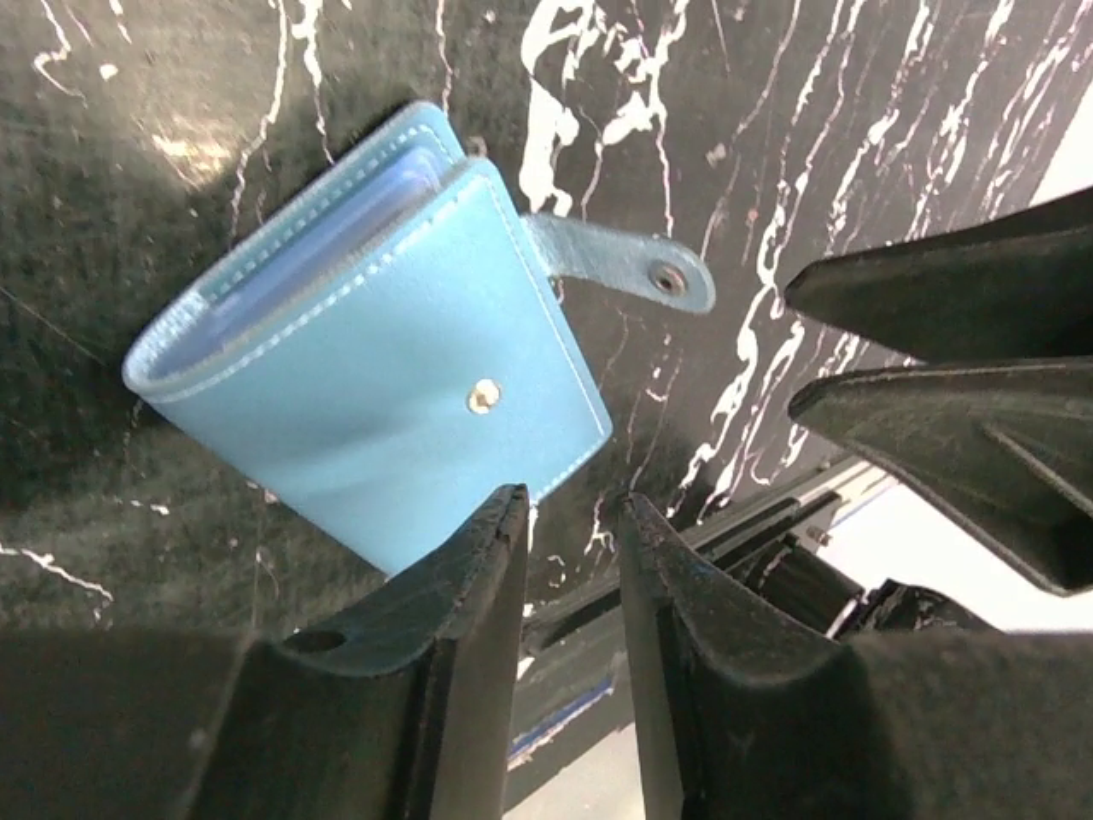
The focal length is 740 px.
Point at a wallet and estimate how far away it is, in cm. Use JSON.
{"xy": [361, 359], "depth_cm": 14.2}
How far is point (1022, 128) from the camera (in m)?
0.456
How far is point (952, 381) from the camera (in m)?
0.147
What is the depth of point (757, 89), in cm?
23.2
